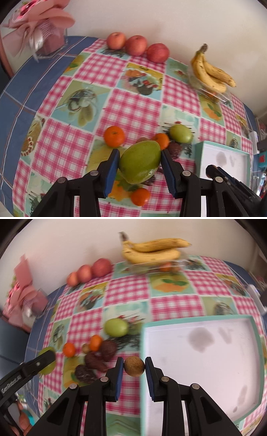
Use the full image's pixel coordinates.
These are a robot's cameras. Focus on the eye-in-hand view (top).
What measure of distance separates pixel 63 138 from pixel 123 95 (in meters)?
0.168

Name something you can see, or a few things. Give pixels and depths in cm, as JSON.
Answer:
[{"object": "checked tablecloth", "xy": [129, 110], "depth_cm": 25.3}, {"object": "large green mango", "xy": [140, 162], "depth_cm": 9.4}]

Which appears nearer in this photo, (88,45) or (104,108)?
(104,108)

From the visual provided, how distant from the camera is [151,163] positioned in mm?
96

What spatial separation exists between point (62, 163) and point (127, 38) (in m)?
0.460

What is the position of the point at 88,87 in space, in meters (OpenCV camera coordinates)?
(-0.111, -0.054, 0.264)

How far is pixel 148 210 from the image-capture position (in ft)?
0.491

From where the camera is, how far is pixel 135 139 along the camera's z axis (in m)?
0.223

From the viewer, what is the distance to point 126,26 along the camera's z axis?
0.354m

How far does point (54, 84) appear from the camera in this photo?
0.254 m

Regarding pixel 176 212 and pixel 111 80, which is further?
pixel 111 80

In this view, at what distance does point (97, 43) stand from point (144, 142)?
42.6 cm

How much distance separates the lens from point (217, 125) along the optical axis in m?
0.279

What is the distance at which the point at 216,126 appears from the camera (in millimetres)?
276

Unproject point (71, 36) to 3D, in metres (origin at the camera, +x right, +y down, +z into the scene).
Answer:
(-0.294, -0.352, 0.400)

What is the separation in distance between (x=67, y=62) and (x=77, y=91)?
145 mm

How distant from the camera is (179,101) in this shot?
29.1cm

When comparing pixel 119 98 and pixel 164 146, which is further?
pixel 119 98
